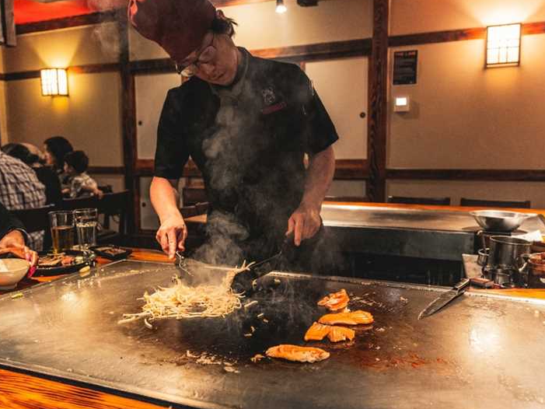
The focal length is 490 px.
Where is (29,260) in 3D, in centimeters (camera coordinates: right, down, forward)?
(-113, 26, 222)

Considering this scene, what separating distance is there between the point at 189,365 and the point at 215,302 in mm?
541

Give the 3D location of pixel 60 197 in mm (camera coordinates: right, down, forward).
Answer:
(-2312, -72, 5212)

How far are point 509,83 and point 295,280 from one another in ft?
17.3

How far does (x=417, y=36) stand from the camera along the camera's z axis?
648 centimetres

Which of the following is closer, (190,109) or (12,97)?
(190,109)

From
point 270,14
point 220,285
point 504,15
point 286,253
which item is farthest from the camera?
point 270,14

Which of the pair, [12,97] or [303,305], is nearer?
[303,305]

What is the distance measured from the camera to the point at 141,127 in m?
8.40

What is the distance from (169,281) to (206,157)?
0.89 metres

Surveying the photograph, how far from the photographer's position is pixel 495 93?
6264 mm

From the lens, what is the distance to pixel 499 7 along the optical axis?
6090mm

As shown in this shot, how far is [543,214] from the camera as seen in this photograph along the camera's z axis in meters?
4.07

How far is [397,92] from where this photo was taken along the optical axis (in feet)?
21.9

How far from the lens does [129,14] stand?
2.14m

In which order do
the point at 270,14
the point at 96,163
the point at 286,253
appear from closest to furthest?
the point at 286,253 < the point at 270,14 < the point at 96,163

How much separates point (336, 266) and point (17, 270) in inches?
83.0

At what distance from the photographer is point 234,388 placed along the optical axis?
3.91ft

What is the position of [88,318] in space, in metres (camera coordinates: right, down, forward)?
(-0.65, 0.40, 1.70)

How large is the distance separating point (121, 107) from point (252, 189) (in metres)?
6.51

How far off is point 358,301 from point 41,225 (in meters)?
3.00

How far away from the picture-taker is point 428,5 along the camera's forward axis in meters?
6.40

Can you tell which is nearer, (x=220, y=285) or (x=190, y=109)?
(x=220, y=285)
